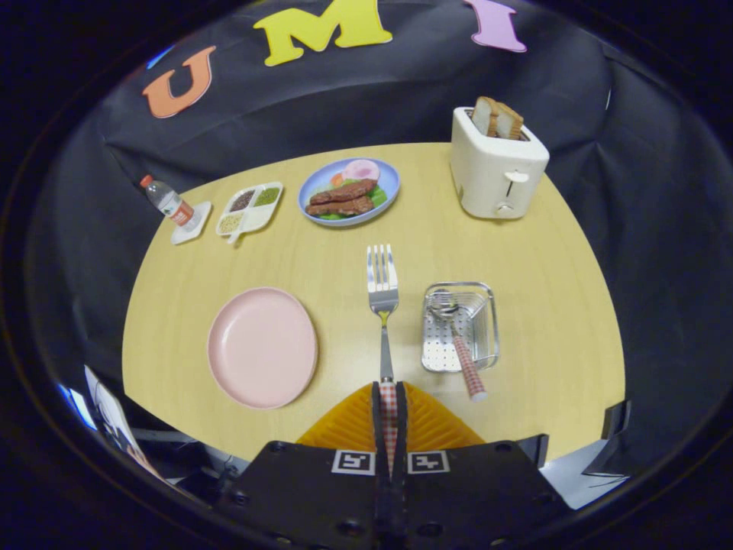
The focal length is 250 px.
> At what distance from the camera does the white toaster at (496, 173) appear?
(A) 753 millimetres
(B) 179 millimetres
(C) 467 millimetres
(D) 289 millimetres
D
> Estimate depth: the divided white dish at (250, 209).
(A) 321 millimetres
(B) 489 millimetres
(C) 747 millimetres
B
> Point (330, 292) — depth?
(A) 1626 millimetres
(B) 186 millimetres
(C) 383 millimetres
(D) 790 millimetres
C
> Which is nearer to the camera, would you say: the table at (559, 251) or point (458, 175)?
(A) point (458, 175)
(B) the table at (559, 251)
B
> Estimate the real-world distance between the table at (559, 251) and point (220, 142).
(A) 976 millimetres
(B) 100 millimetres
(C) 214 millimetres
(D) 457 millimetres
A
> Estimate depth: the pink plate at (262, 347).
(A) 696 millimetres
(B) 346 millimetres
B
> Could you estimate how far point (220, 142) is from the camera?
(A) 996 millimetres
(B) 1728 millimetres
(C) 574 millimetres
(D) 330 millimetres
C
> How far from the camera would you say point (536, 240) is?
(A) 358 millimetres
(B) 179 millimetres
A
